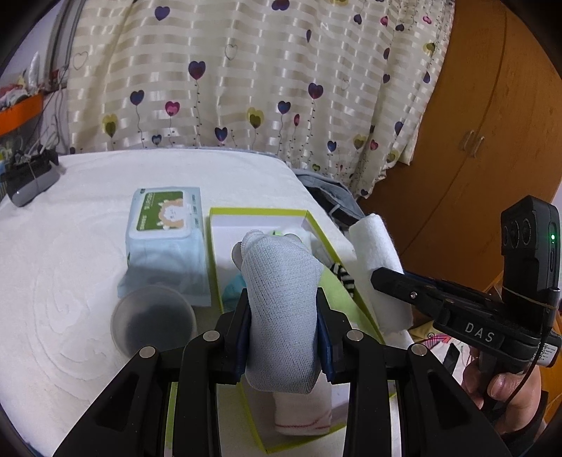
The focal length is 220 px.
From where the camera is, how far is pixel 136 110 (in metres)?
0.43

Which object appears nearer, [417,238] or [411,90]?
[411,90]

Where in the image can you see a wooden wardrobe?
(474, 141)

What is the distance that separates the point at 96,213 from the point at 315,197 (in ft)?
2.04

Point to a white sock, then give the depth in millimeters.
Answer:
(302, 411), 121 millimeters

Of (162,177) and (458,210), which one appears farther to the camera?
(458,210)

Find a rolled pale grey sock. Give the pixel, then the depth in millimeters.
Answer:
[281, 281], 89 millimeters

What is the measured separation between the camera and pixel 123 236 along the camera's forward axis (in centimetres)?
23.7

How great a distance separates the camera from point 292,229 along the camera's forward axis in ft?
1.12

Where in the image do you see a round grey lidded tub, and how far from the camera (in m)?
(153,322), 0.143 m

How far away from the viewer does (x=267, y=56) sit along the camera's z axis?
0.49 metres

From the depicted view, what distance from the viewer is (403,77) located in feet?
1.94

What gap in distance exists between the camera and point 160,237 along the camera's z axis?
17.4 cm

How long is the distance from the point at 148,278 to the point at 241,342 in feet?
0.43

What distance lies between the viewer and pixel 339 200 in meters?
0.76

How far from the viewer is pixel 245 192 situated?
388 millimetres

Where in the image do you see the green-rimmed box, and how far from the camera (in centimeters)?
[258, 211], 30.5 centimeters

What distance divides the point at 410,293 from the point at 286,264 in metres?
0.10

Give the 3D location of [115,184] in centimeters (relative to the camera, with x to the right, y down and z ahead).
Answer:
(-30.2, -9.9, 30.3)

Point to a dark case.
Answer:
(28, 176)

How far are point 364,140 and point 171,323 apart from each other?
971 mm

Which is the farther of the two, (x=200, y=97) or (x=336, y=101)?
(x=336, y=101)

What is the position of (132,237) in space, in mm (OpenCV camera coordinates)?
(-135, -1, 163)
